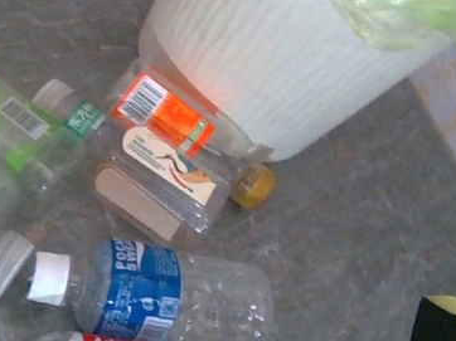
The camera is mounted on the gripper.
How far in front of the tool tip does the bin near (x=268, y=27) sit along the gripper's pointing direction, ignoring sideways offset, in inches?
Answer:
11.4
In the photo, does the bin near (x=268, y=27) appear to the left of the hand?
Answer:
No
